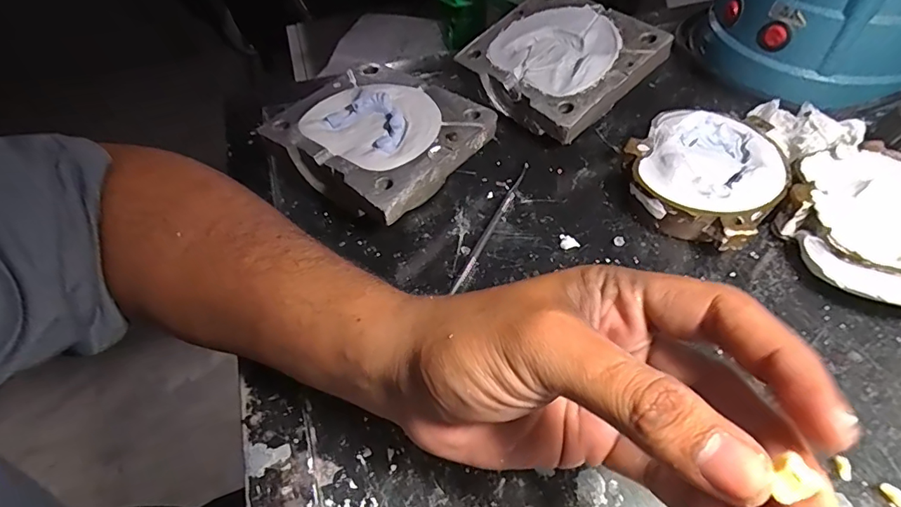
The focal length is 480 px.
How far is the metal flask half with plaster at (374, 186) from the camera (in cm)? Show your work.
Edges: (257, 131), (496, 115)
Physical span ≈ 17.0 cm
Apparent span = √((496 - 257)² + (131 - 115)²) = 240 px
Distance from the camera = focal length × physical span / apparent span = 480 × 17.0 / 240 = 34.0 cm
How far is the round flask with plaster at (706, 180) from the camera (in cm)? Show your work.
Edges: (630, 180), (790, 180)
Physical span ≈ 10.5 cm
Apparent span = 790 - 630 = 160 px
Distance from the camera = focal length × physical span / apparent span = 480 × 10.5 / 160 = 31.5 cm
